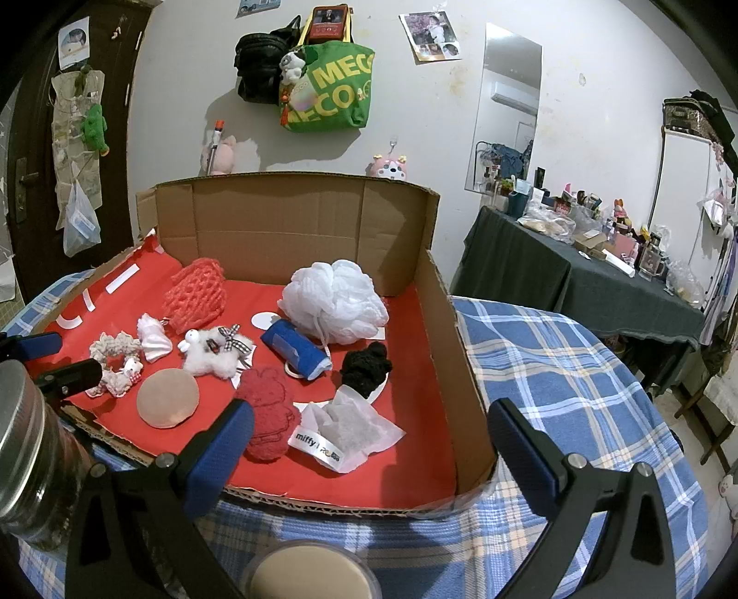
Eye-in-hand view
- Not the pixel distance, the real one: how far is the blue plaid cloth near [575, 391] from the blue roll near [308, 361]?
[A] 253 mm
[B] 387 mm
- A
- How wide does the blue roll near [308, 361] measure?
[A] 117 mm
[B] 24 mm
[C] 53 mm
[D] 257 mm
- B
- Estimate depth: the blue plaid cloth near [575, 391].
[A] 220 mm
[B] 96 mm
[C] 146 mm
[D] 64 mm
- A
